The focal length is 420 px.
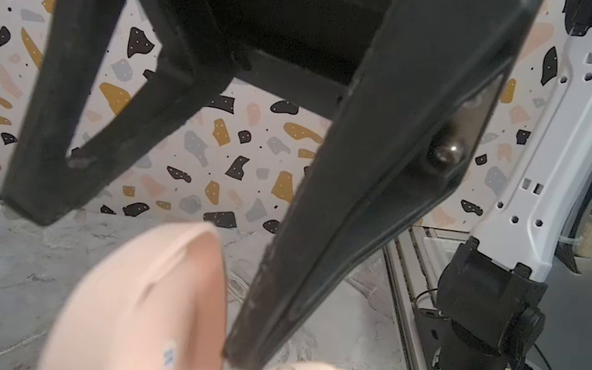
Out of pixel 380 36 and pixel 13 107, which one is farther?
pixel 13 107

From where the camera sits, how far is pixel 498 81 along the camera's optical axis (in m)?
0.087

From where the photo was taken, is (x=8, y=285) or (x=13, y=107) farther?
(x=13, y=107)

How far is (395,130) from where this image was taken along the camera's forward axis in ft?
0.243

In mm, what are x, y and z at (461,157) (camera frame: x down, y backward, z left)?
(-6, -107, -43)

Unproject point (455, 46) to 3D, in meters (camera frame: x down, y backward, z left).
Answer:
(-0.022, -0.072, -0.027)

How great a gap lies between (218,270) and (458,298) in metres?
0.329

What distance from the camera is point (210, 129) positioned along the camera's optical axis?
27.39 inches

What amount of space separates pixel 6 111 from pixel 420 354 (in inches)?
27.98

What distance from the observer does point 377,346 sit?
0.471 m

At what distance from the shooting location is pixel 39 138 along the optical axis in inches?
3.78

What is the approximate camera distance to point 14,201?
0.096 meters

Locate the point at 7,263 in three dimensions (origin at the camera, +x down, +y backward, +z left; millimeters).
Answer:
(95, -540, 364)

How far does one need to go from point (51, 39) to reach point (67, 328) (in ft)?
0.229

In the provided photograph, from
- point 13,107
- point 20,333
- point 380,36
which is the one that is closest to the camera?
point 380,36

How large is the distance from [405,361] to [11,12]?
706mm

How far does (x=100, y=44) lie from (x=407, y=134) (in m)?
0.073

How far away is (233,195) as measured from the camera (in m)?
0.737

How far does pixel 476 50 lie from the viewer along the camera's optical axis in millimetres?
71

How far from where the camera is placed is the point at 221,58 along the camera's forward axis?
142 millimetres

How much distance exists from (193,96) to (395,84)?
0.267ft

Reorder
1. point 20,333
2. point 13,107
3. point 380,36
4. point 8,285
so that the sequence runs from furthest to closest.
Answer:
point 13,107 > point 8,285 > point 20,333 > point 380,36

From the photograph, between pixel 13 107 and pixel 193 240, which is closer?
pixel 193 240
